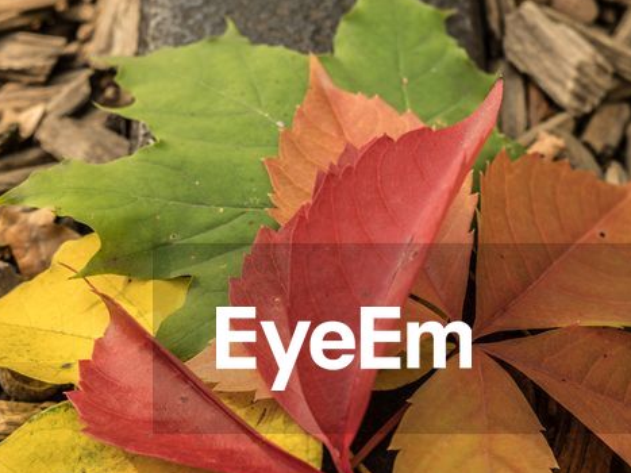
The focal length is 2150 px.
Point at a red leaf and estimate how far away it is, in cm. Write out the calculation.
Position in the image: (354, 258)
Edge pixels: (279, 400), (496, 85)
Apparent size = √((496 − 279)² + (400 − 85)²) = 383 px
Physical size ≈ 7.2 cm
Depth = focal length × physical size ÷ apparent size = 2150 × 7.2 ÷ 383 = 40.4 cm
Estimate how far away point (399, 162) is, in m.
0.408
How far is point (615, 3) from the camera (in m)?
0.543
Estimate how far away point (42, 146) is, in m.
0.511
